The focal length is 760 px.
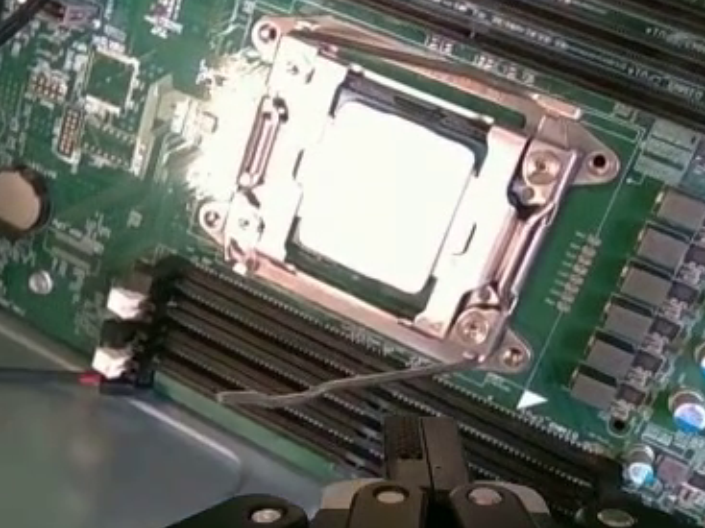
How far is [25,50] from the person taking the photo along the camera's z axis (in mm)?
230

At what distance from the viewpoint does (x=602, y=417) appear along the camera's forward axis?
201mm

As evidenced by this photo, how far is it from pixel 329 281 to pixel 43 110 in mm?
106

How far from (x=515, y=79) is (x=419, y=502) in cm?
11.4

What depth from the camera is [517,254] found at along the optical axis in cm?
19.1

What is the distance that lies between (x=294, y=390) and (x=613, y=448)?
0.295ft

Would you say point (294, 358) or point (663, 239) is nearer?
point (663, 239)

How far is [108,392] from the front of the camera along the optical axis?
23.5 centimetres

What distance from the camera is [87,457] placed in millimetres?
213

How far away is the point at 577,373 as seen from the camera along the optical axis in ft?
0.654

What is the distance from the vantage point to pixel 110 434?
0.225m

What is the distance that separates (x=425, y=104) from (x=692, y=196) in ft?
0.225

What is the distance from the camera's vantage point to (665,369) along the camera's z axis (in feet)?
0.633

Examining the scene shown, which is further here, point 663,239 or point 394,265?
point 394,265

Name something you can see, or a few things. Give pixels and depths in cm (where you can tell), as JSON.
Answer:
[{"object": "metal-framed socket", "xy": [548, 152], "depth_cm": 18.2}, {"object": "green motherboard", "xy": [137, 87], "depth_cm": 22.1}, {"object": "thin wire lever", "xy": [371, 379]}, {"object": "cpu", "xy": [385, 204], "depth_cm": 19.7}]

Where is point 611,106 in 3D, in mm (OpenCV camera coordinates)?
(63, -38, 180)

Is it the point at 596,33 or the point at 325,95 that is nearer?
the point at 596,33

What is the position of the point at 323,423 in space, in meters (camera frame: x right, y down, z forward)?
(-0.008, 0.047, 0.227)
